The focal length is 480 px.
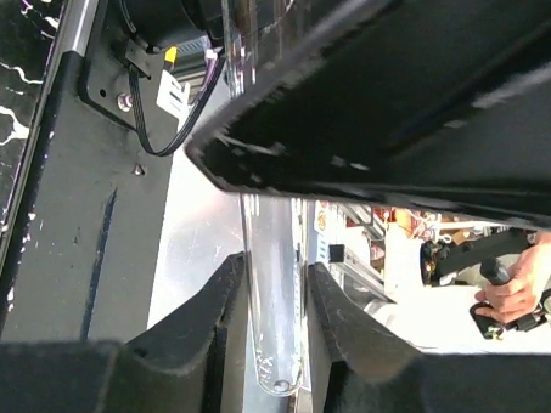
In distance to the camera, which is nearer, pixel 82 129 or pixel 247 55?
pixel 247 55

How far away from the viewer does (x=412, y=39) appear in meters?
0.072

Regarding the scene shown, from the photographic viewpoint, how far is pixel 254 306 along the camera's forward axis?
13.5 centimetres

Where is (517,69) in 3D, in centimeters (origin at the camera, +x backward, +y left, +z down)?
(-7.3, -3.8, -2.1)

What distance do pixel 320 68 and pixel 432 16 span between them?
19 mm

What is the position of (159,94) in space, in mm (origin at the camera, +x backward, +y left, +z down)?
(-416, 101, -98)

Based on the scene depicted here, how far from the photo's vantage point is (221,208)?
0.490 metres

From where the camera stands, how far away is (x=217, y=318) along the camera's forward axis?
0.092 m

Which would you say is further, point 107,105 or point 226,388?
point 107,105

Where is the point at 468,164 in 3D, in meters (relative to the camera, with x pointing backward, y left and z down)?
(-0.085, -0.035, -0.008)

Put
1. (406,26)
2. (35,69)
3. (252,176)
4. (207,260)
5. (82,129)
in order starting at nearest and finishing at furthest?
(406,26) < (252,176) < (35,69) < (82,129) < (207,260)

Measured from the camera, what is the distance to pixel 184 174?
1.438 ft

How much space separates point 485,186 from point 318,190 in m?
0.031

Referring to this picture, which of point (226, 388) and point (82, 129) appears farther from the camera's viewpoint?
point (82, 129)

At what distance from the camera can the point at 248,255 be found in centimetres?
12.7

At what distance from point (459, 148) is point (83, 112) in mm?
316

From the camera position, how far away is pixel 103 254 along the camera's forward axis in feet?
1.139

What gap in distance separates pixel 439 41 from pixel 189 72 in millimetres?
414

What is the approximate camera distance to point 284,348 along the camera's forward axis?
13.9 cm

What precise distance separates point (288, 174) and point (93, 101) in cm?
29.5

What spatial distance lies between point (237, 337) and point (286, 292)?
0.039 meters

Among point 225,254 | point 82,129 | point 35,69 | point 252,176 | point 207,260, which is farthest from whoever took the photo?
point 225,254

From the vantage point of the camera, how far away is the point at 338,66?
7.6cm
